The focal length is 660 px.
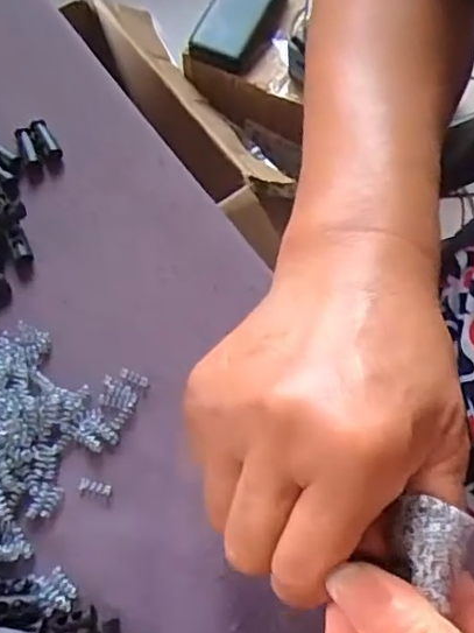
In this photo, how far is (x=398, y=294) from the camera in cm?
21.7

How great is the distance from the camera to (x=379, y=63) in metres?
0.27

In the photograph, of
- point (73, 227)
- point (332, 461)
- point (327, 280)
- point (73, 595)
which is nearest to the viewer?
point (332, 461)

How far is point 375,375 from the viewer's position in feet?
0.63

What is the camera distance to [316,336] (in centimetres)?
20.6

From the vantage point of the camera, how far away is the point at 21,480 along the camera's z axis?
0.872 ft

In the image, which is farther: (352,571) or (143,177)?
(143,177)

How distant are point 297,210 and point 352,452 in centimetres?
10.7

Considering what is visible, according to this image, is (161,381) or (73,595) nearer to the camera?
(73,595)

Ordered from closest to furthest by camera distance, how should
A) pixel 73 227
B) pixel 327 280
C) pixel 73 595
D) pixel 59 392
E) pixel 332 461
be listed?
pixel 332 461 < pixel 327 280 < pixel 73 595 < pixel 59 392 < pixel 73 227

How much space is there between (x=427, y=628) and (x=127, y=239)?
0.694 feet

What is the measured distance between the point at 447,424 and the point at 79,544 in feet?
0.49

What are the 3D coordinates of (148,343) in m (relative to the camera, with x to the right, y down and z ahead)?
(-0.040, 0.012, 0.295)

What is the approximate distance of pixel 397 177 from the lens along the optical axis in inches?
9.53

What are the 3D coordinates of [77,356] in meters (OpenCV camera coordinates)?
(-0.071, 0.018, 0.291)

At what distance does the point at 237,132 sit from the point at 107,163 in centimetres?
49.0

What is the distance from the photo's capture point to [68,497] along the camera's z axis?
0.27 metres

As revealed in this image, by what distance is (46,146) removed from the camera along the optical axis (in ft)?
1.11

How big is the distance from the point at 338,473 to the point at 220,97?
74.4cm

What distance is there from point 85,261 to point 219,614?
16.7cm

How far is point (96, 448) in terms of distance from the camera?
27.3 centimetres

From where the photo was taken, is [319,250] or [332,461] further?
[319,250]

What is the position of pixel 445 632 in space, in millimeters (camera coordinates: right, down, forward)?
(56, 84, 175)
